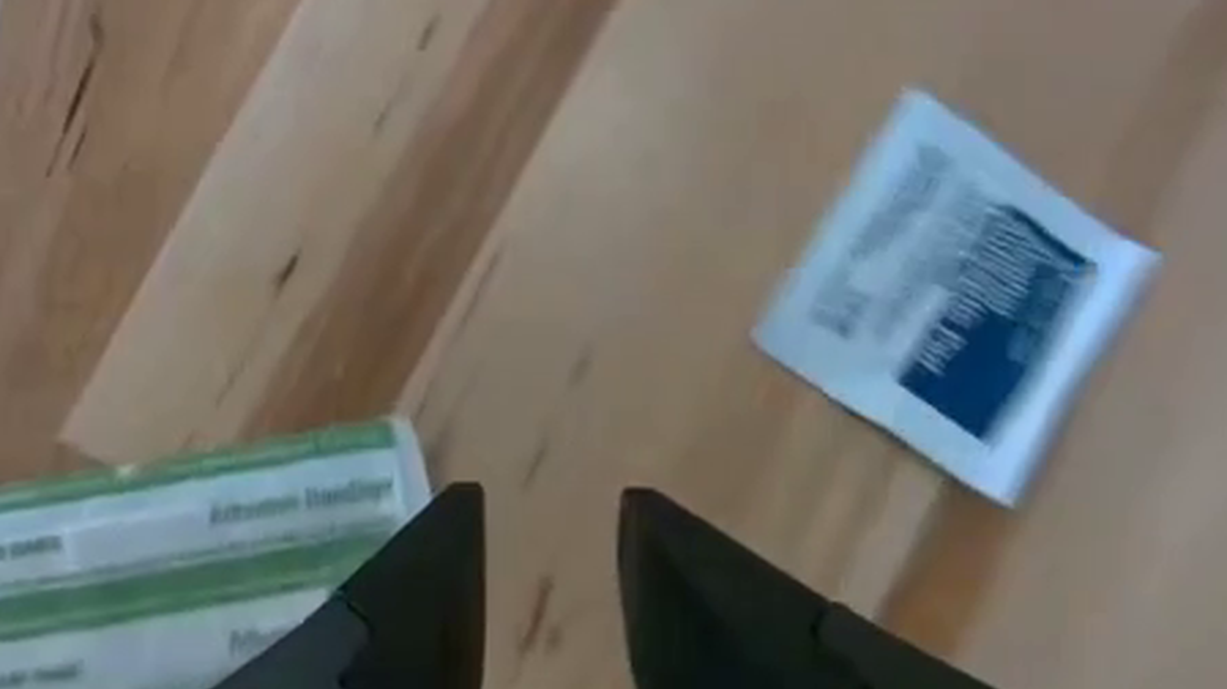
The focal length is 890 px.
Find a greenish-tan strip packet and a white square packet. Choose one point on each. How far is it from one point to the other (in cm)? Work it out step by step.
Greenish-tan strip packet: pixel (138, 594), depth ≈ 14.1 cm
White square packet: pixel (960, 293), depth ≈ 15.5 cm
Difference across the image ≈ 14.8 cm
Depth difference = 15.5 − 14.1 = 1.4 cm
Straight-line distance = √(difference across the image² + depth difference²) = √(14.8² + 1.4²) = 14.9 cm
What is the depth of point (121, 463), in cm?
14.2
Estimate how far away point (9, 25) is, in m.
0.139
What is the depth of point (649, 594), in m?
0.092
